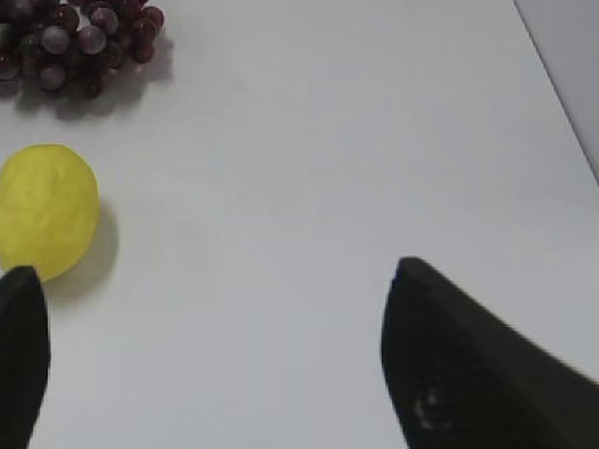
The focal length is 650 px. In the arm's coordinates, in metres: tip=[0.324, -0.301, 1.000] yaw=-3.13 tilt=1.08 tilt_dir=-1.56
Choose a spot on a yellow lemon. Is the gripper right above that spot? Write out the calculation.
Yellow lemon: pixel (44, 208)
Spot straight below the gripper: below the image
Gap right in the image ≈ -0.086 m
Gap up in the image ≈ 0.139 m
Image right, in the arm's axes = (cos(yaw), sin(yaw)) = (cos(-3.13), sin(-3.13)) = (-1.000, -0.012)
Image up, in the arm's axes = (-sin(yaw), cos(yaw)) = (0.012, -1.000)
Move = gap right × image right + gap up × image up = -0.086 × (-1.000, -0.012) + 0.139 × (0.012, -1.000) = (0.088, -0.138) m
New position = tip + move = (0.324, -0.301) + (0.088, -0.138) = (0.412, -0.439) m
Length of the move = √(0.088² + (-0.138)²) = 0.164 m
Lined up (within 0.02 m)? 0.164 ≥ 0.02, so no
